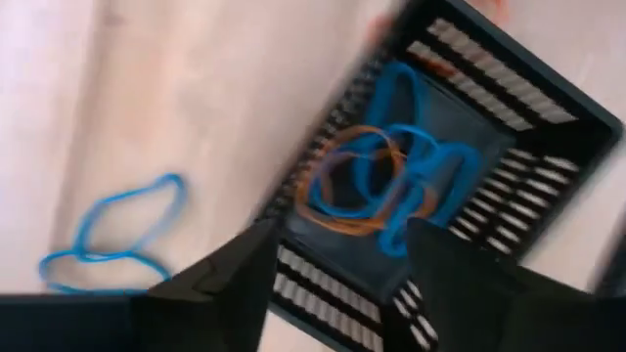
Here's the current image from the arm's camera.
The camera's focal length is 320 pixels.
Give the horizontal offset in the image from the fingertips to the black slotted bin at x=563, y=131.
Maybe 0.106 meters to the right.

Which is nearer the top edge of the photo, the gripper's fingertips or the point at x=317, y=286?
The gripper's fingertips are closer to the top edge than the point at x=317, y=286.

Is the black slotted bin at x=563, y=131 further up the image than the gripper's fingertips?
Yes.

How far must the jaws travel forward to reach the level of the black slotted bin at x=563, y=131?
Looks like 0.050 meters.

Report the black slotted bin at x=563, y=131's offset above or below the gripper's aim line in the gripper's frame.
Go 0.026 meters up.

